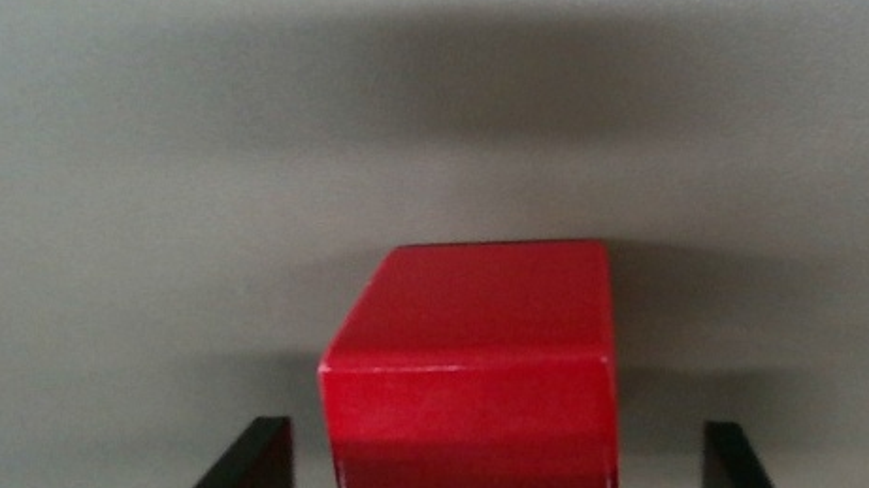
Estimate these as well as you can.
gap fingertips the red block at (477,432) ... 4.5 cm
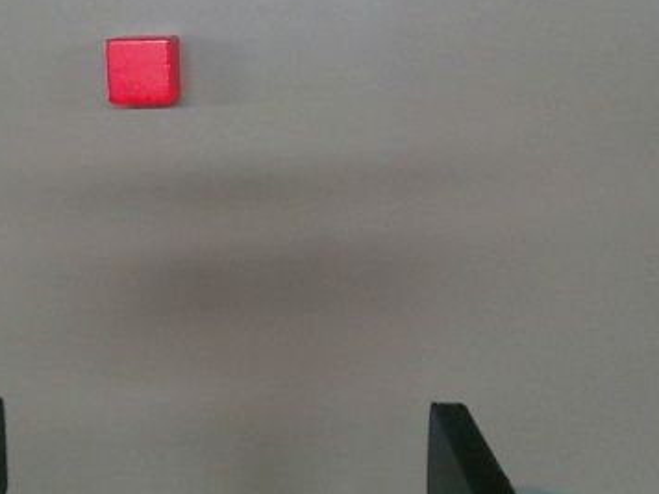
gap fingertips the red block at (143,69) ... 40.0 cm
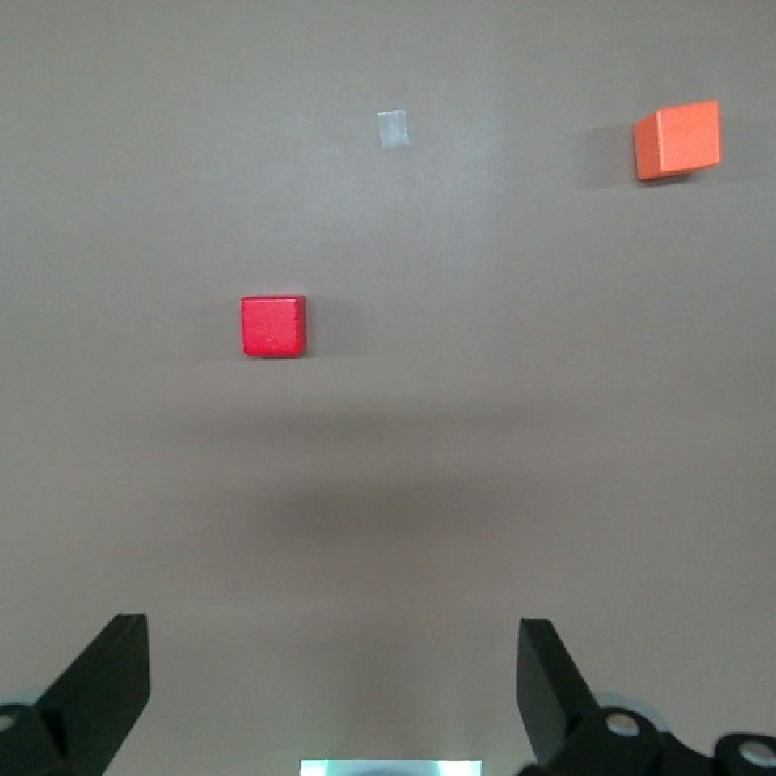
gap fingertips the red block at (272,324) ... 39.5 cm
